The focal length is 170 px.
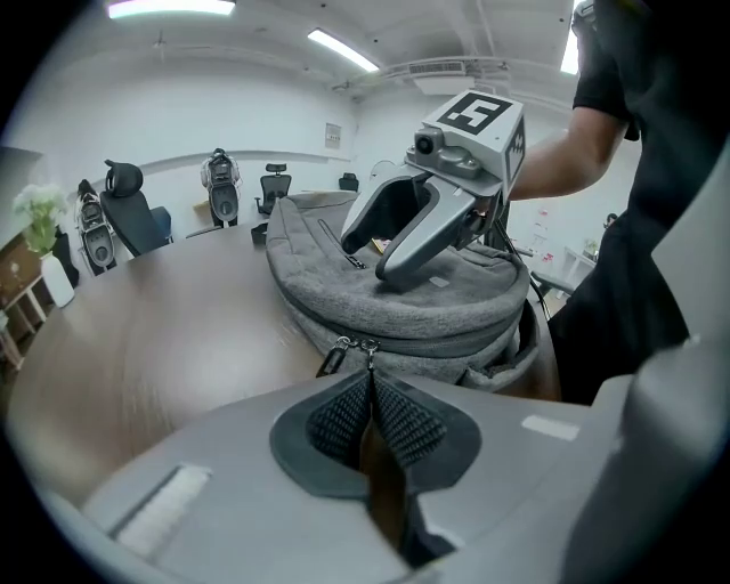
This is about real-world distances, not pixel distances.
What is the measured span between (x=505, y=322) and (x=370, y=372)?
0.345 feet

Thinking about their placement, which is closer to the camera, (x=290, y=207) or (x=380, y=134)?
(x=290, y=207)

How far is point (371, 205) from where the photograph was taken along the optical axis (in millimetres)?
156

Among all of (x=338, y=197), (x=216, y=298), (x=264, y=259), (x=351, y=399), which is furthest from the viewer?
(x=338, y=197)

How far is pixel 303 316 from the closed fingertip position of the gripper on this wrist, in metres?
0.07

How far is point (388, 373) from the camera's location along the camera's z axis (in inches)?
3.97

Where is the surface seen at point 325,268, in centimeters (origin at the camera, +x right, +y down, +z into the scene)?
(-4.6, -2.0, 18.5)

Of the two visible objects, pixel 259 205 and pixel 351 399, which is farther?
pixel 259 205

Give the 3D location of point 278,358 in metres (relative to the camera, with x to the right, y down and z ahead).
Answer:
(-0.073, 0.059, 0.126)

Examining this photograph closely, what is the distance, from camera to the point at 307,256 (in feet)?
0.64

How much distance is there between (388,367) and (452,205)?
12.9 centimetres

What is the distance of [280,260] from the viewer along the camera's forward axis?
0.17 m

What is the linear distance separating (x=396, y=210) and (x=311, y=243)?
4.64 inches

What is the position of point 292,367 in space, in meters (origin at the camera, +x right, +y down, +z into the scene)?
(-0.059, 0.063, 0.121)

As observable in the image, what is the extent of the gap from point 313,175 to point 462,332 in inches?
159.37

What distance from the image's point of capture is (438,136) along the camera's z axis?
0.11 meters

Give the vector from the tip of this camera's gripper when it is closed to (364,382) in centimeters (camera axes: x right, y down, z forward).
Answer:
(-1.0, 0.7, -1.0)

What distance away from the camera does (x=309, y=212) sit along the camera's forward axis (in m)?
0.30

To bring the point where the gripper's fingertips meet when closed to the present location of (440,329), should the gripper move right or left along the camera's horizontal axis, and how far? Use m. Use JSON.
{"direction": "right", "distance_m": 0.032}

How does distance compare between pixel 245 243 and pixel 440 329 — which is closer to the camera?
pixel 440 329

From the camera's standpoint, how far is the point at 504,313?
101mm

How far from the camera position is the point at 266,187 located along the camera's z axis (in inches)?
89.37

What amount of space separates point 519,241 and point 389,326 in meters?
3.43

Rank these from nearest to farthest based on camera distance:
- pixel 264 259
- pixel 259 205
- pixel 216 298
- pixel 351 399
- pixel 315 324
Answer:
pixel 351 399 < pixel 315 324 < pixel 216 298 < pixel 264 259 < pixel 259 205

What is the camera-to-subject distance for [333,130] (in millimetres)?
2927

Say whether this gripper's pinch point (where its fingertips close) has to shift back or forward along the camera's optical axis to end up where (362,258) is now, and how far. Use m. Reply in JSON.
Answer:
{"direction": "forward", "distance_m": 0.116}

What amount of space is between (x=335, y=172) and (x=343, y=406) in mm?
4416
